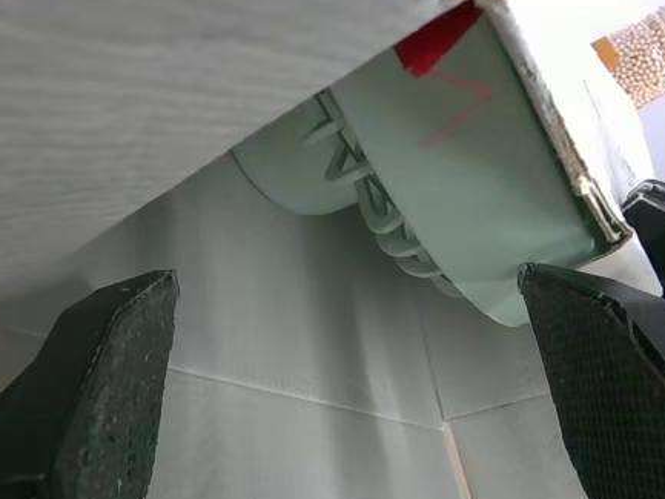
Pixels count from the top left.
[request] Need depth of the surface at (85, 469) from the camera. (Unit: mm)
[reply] Its depth is about 60 mm.
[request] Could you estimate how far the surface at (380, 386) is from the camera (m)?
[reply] Roughly 0.165 m from the viewpoint.
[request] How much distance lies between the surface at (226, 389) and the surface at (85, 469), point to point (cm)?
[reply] ~5.6 cm
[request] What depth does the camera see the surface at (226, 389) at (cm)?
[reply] Its depth is about 11.6 cm.
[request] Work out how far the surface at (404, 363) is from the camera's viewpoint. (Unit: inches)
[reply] It's 7.1 in away.
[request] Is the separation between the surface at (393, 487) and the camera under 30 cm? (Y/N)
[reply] Y
